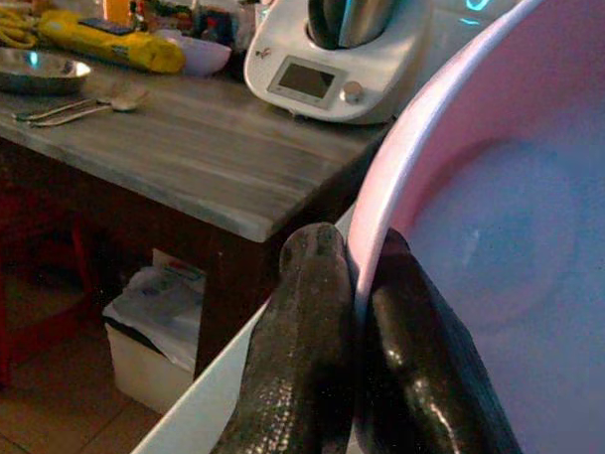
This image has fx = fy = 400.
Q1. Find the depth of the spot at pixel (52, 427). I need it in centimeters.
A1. That's 87.1 centimeters.

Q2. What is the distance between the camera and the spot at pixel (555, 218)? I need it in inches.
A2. Somewhere near 5.2 inches.

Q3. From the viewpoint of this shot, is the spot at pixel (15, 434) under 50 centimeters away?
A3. no

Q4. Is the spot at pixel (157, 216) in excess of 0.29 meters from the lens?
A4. yes

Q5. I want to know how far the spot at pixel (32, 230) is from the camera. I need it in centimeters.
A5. I'd estimate 84.8 centimeters.

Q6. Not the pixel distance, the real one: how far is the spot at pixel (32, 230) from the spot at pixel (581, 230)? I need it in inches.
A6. Just about 38.6 inches.

